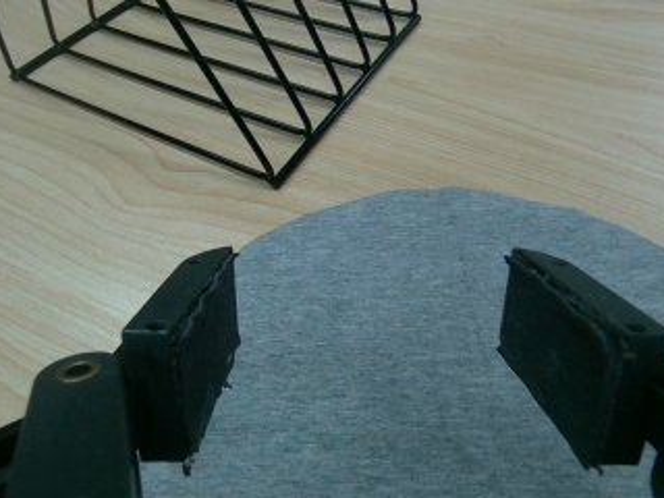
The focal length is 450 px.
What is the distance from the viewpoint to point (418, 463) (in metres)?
0.134

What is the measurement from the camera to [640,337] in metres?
0.064

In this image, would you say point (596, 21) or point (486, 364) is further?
point (596, 21)

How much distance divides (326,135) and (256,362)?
120mm

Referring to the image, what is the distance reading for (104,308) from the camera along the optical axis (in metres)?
0.174

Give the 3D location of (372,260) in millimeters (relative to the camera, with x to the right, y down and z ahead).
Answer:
(16, 4, 174)

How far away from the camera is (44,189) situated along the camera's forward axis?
0.697 feet

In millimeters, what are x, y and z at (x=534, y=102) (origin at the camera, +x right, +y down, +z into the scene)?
(104, -75, 230)

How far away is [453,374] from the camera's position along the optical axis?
0.149 metres

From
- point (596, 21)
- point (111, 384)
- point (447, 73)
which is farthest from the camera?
point (596, 21)

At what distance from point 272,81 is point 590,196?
17.0cm

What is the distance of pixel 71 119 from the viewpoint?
0.242m

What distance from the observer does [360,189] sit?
202 mm

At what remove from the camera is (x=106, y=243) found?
192mm

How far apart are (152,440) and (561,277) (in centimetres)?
7.6

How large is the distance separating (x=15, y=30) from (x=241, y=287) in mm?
274

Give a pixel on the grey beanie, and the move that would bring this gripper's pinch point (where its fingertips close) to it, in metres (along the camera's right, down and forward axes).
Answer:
(380, 312), offset (0.009, 0.016, 0.050)

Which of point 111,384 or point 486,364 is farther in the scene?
point 486,364
